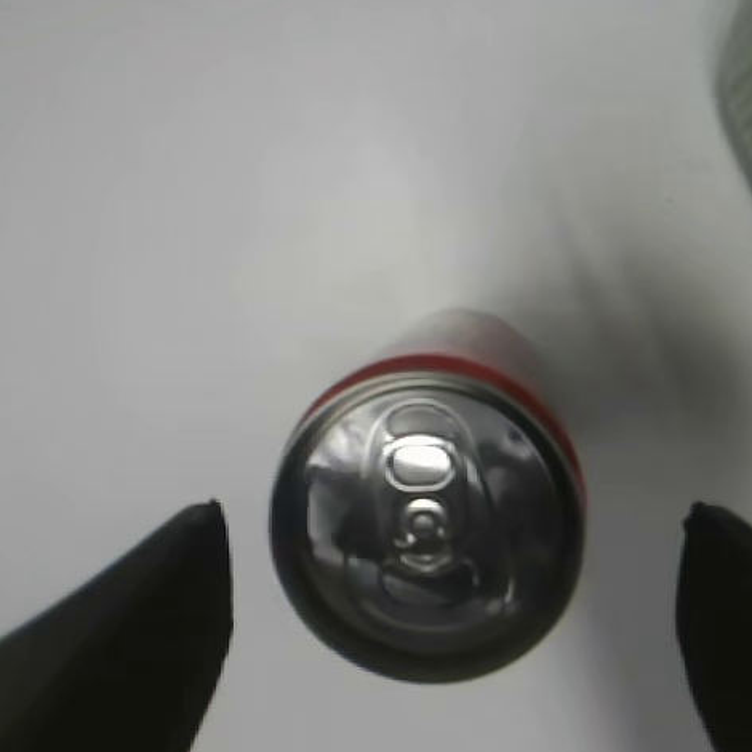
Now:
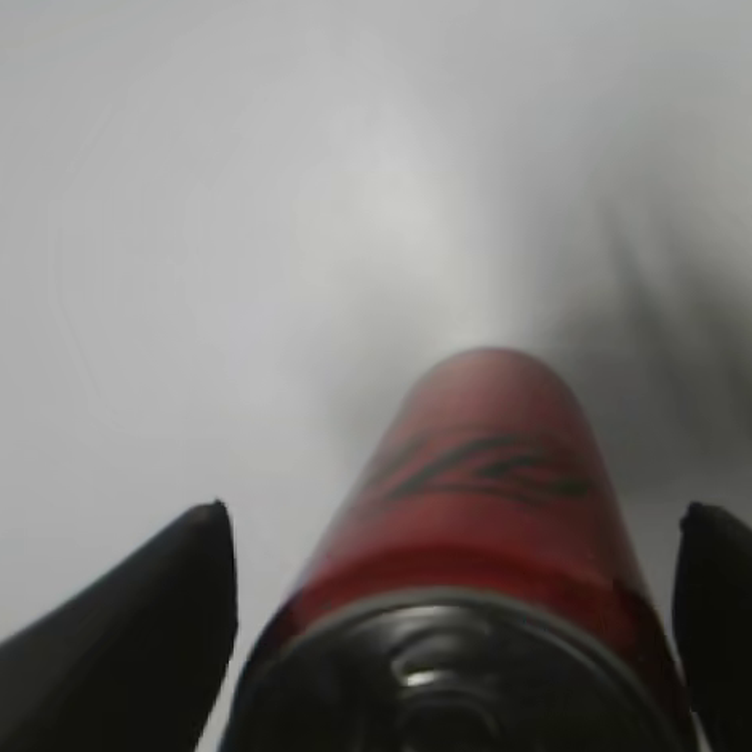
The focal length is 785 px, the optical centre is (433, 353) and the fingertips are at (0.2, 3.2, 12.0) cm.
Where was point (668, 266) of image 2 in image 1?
[601, 243]
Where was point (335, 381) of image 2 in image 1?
[332, 341]
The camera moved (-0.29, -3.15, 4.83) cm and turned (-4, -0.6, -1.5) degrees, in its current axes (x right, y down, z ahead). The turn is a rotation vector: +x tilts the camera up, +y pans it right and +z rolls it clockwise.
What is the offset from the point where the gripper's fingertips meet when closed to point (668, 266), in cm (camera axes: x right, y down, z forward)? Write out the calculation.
In image 1: (601, 243)
Lens distortion: small
With the camera's turn undone = (601, 243) rotated by (4, 0.6, 1.5) degrees = (615, 191)
Shift in y = 191 - 266 = -75 px
Pixels from centre = 191 - 353 = -162 px
Depth = (focal length * move down - pixels from centre * move ahead) / shift = (785 * (-3.15) - (-162) * 4.83) / (-75) = (-2472.75 - (-782.46)) / (-75) = -1690.29 / (-75) = 22.5 cm
Right of the camera = (x - centre x) * depth / focal length = (668 - 433) * 22.5 / 785 = 6.7 cm
Down from the camera = (y - centre y) * depth / focal length = (266 - 353) * 22.5 / 785 = -2.5 cm
From the fingertips = (right, down, depth) - fingertips = (6.7, -2.5, 22.5) - (0.2, 3.2, 12.0) = (6.5, -5.7, 10.5) cm
Between the fingers? no
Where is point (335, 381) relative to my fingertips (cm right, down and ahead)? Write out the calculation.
In image 1: (332, 341)
Lens distortion: small
With the camera's turn undone = (332, 341) rotated by (4, 0.6, 1.5) degrees = (341, 284)
Shift in y = 284 - 381 = -97 px
Pixels from centre = 284 - 353 = -69 px
Depth = (focal length * move down - pixels from centre * move ahead) / shift = (785 * (-3.15) - (-69) * 4.83) / (-97) = (-2472.75 - (-333.27)) / (-97) = -2139.48 / (-97) = 22.1 cm
Right of the camera = (x - centre x) * depth / focal length = (335 - 433) * 22.1 / 785 = -2.8 cm
Down from the camera = (y - centre y) * depth / focal length = (381 - 353) * 22.1 / 785 = 0.8 cm
From the fingertips = (right, down, depth) - fingertips = (-2.8, 0.8, 22.1) - (0.2, 3.2, 12.0) = (-3.0, -2.4, 10.1) cm
Between the fingers? no
